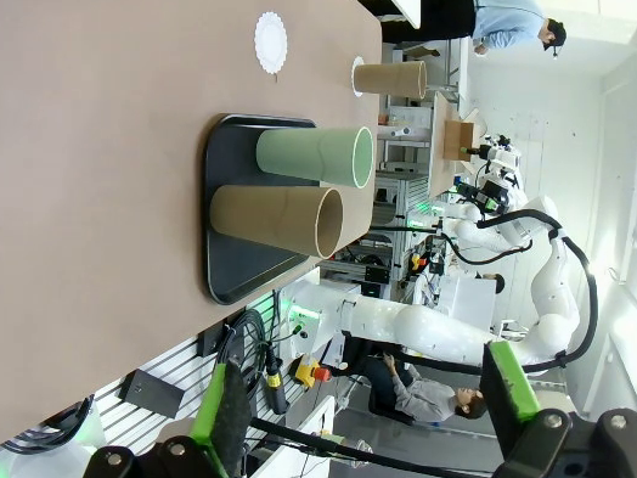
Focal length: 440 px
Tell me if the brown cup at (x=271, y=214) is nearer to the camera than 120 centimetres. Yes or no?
yes
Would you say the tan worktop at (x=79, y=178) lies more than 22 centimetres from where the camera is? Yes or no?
yes
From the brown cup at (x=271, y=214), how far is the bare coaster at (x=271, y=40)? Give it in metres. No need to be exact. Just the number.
0.30
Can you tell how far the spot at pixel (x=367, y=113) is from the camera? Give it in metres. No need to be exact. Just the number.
1.10
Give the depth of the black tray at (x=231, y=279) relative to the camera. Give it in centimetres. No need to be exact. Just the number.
63
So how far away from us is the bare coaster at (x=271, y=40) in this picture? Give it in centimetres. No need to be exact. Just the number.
63
